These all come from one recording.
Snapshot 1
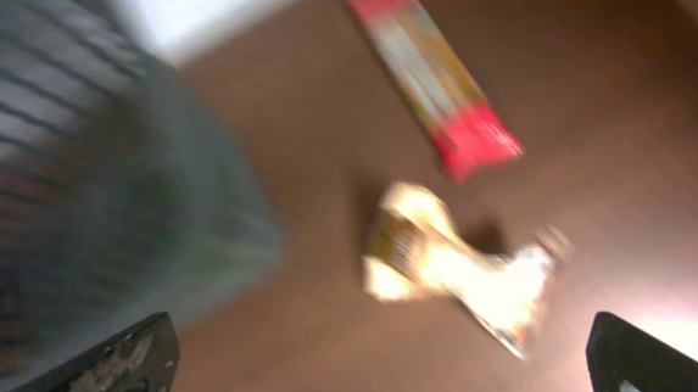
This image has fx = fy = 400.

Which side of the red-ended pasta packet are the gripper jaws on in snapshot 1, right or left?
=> left
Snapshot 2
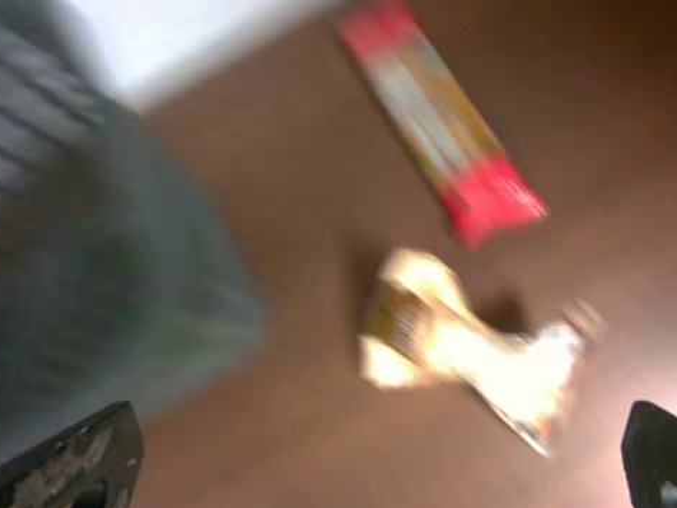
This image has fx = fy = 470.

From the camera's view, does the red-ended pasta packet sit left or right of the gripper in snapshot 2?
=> right
